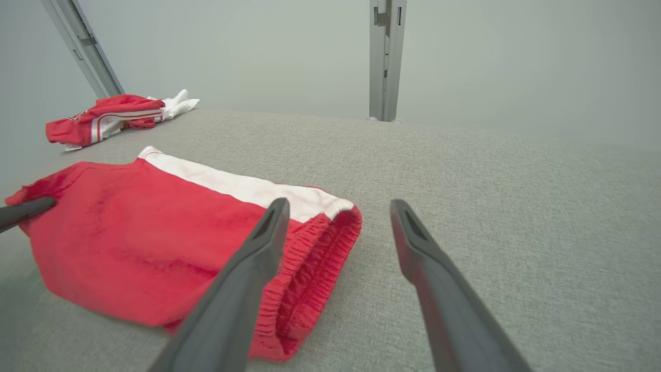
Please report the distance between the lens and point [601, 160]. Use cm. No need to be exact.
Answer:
30
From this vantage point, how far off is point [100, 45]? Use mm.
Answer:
887
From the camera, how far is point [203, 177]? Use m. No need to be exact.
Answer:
0.28
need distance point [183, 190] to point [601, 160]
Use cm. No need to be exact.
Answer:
49
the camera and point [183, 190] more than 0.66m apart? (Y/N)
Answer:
N
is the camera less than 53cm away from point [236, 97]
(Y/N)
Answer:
N
